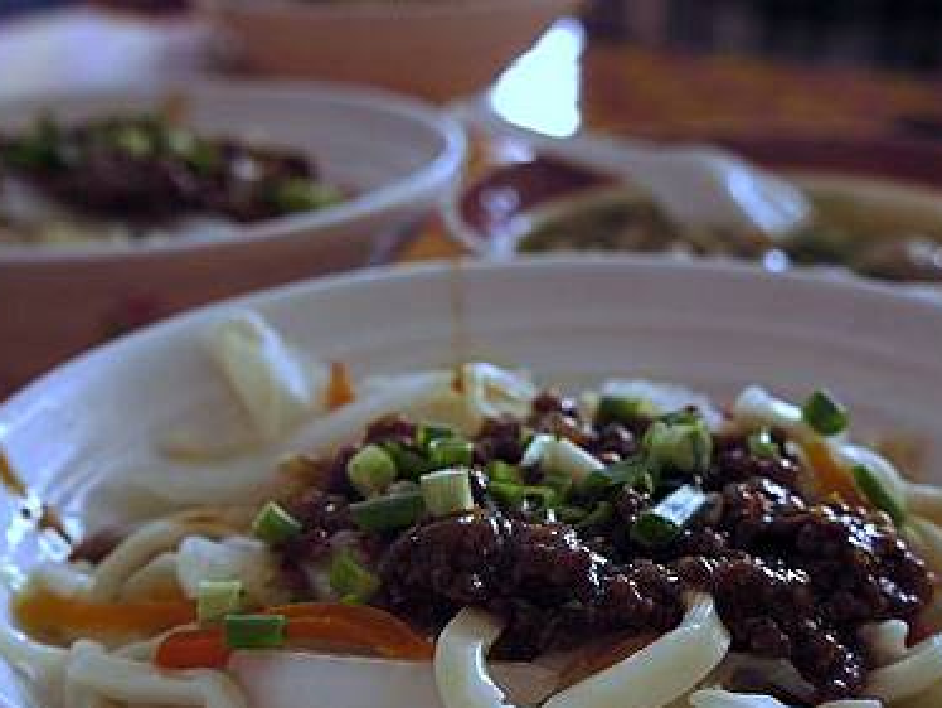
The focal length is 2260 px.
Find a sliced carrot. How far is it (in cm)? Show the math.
Pixel: (306, 631)
Opposite edges: (154, 651), (429, 641)
Apparent size = sqrt((429 - 154)**2 + (651 - 641)**2) = 275 px
Physical size ~ 3.4 cm
Depth = focal length * physical size / apparent size = 2260 * 3.4 / 275 = 27.9 cm
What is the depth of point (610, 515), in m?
0.283
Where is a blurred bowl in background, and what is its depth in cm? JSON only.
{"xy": [842, 177], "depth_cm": 47.5}
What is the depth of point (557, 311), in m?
0.358
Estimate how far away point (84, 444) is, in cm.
32.7
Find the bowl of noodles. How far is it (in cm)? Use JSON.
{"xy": [588, 560], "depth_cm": 27.2}
